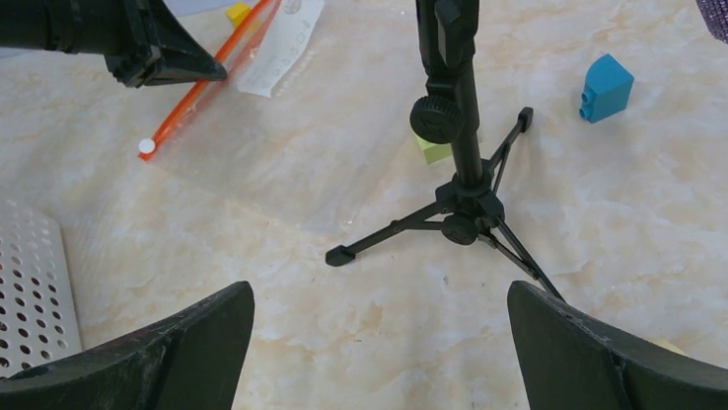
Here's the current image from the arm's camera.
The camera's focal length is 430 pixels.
[request] Any idea how wide the blue block at x=608, y=85 is?
[reply] 3.4 centimeters
[request] Camera-to-blue block at x=608, y=85 range?
[reply] 30.5 centimeters
